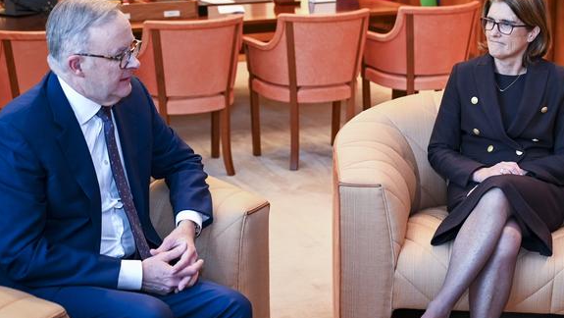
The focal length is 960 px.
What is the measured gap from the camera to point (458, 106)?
130 inches

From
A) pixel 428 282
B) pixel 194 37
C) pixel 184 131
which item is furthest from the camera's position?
pixel 184 131

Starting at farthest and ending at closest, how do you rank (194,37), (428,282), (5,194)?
1. (194,37)
2. (428,282)
3. (5,194)

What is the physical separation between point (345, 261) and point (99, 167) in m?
0.86

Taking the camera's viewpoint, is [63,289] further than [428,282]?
No

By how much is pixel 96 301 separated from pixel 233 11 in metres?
3.78

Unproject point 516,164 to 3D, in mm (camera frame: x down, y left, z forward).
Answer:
(18, -769, 3152)

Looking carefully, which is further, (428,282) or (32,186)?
(428,282)

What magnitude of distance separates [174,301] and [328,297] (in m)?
1.27

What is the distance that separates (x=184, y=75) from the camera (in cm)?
499

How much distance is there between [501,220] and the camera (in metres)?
2.90

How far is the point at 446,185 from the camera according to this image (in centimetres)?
340

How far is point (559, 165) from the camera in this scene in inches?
123

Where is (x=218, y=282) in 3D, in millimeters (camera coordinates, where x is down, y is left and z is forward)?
(347, 180, 2713)

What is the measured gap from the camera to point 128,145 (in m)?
2.60

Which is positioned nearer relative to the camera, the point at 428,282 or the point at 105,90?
the point at 105,90

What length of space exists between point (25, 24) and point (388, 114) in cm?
289

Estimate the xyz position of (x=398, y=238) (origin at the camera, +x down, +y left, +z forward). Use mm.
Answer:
(243, -355, 2929)

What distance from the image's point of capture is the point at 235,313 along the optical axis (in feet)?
8.20

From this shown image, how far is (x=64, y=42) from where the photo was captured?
237 centimetres

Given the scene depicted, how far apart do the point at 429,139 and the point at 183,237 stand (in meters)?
1.17

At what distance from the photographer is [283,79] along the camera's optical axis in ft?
17.4

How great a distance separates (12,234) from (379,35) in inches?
141
